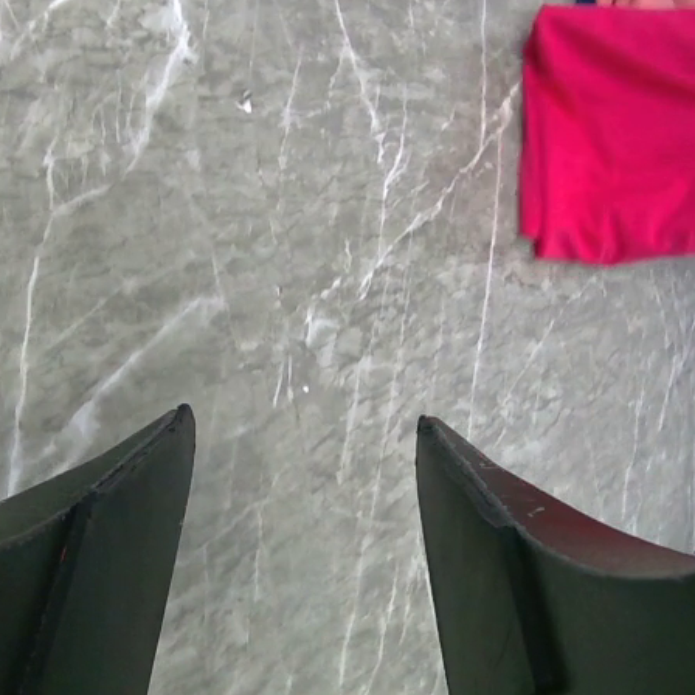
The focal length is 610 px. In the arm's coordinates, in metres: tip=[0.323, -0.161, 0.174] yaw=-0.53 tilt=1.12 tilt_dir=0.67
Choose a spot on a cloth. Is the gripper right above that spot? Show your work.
Cloth: pixel (663, 148)
Where the gripper would land: (106, 423)
Gap right in the image ~ 0.375 m
Gap up in the image ~ 0.212 m
Image right, in the arm's axes = (cos(yaw), sin(yaw)) = (cos(-0.53), sin(-0.53)) = (0.863, -0.506)
Image up, in the arm's axes = (-sin(yaw), cos(yaw)) = (0.506, 0.863)
Move = gap right * image right + gap up * image up = 0.375 * (0.863, -0.506) + 0.212 * (0.506, 0.863) = (0.431, -0.007) m
New position = tip + move = (0.323, -0.161) + (0.431, -0.007) = (0.754, -0.168) m
Distance to move = sqrt(0.431**2 + (-0.007)**2) = 0.431 m
Lined up (within 0.02 m)? 0.431 >= 0.02, so no
